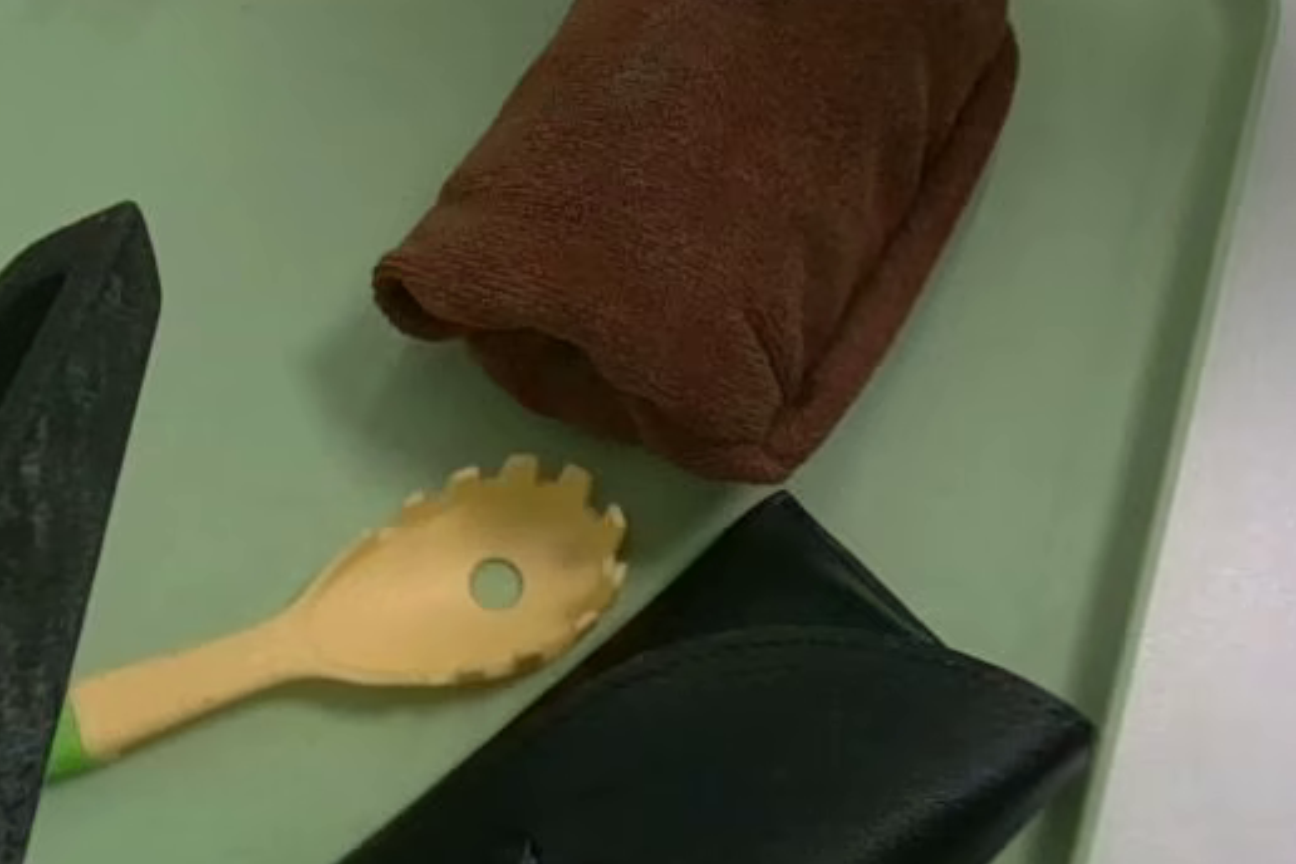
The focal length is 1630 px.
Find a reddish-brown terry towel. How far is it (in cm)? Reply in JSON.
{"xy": [681, 234], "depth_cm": 26.4}
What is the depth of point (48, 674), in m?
0.10
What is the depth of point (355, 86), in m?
0.34
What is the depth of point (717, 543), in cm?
29.6
